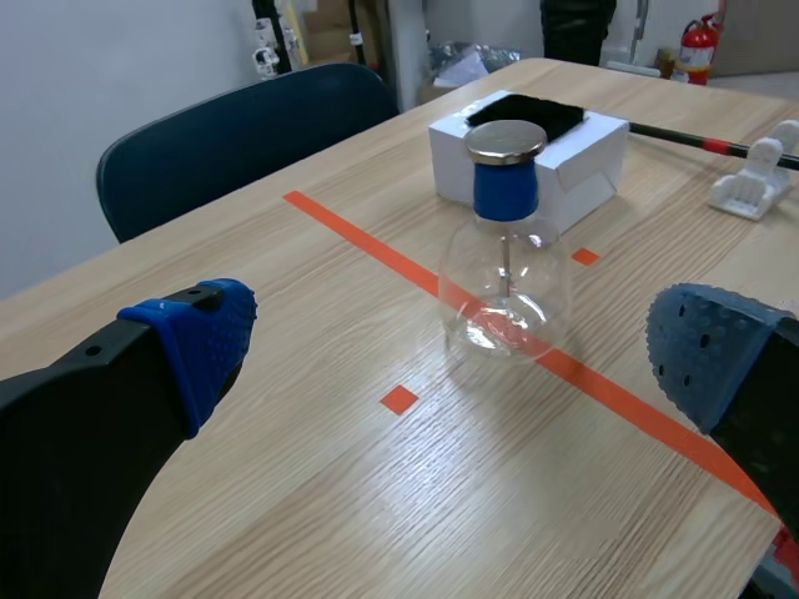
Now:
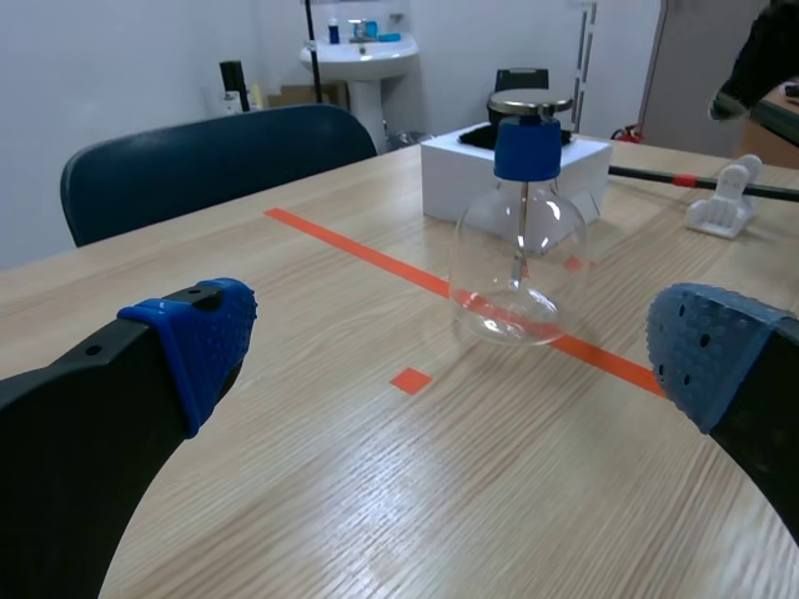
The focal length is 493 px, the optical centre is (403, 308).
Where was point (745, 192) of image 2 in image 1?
[780, 164]
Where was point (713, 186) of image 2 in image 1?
[744, 155]
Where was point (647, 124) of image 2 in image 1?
[728, 11]
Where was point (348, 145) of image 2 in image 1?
[369, 107]
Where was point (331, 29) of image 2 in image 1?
out of view
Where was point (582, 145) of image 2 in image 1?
[596, 122]
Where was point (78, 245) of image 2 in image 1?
[119, 241]
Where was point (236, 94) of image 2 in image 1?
[267, 21]
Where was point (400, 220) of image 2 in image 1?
[413, 201]
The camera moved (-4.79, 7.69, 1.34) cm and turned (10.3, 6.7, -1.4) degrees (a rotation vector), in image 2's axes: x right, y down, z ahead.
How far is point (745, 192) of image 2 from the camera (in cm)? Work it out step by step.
Match in image 1: (780, 164)
Lens distortion: small
Corrected for the turn = (780, 164) rotated by (-10.3, -6.7, 1.4) degrees = (688, 271)
Shift in y = 271 − 192 = 79 px
Pixels from centre = 271 − 308 = -37 px
Depth = (focal length × move down − pixels from centre × move ahead) ÷ shift = (493 × 7.69 − (-37) × 1.34) ÷ 79 = (3791.17 − (-49.58)) ÷ 79 = 3840.75 ÷ 79 = 48.6 cm
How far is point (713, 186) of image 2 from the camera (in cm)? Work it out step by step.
Match in image 1: (744, 155)
Lens distortion: small
Corrected for the turn = (744, 155) rotated by (-10.3, -6.7, 1.4) degrees = (657, 262)
Shift in y = 262 − 186 = 76 px
Pixels from centre = 262 − 308 = -46 px
Depth = (focal length × move down − pixels from centre × move ahead) ÷ shift = (493 × 7.69 − (-46) × 1.34) ÷ 76 = (3791.17 − (-61.64)) ÷ 76 = 3852.81 ÷ 76 = 50.7 cm
